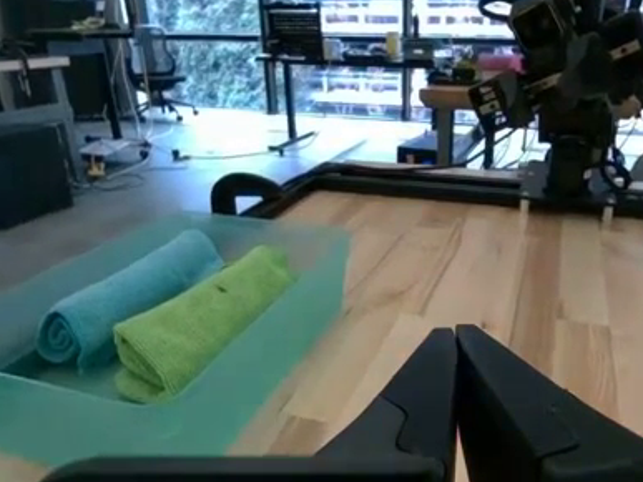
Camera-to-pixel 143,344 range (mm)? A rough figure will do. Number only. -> 344
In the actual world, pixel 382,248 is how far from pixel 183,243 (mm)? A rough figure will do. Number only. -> 206
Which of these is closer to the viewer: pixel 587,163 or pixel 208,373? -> pixel 208,373
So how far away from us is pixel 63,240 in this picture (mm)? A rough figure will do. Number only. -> 2627
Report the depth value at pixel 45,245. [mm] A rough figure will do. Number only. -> 2596
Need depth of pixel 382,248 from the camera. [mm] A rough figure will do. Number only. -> 577
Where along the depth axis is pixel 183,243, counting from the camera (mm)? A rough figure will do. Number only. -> 482
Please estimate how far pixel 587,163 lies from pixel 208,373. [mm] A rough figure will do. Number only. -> 584
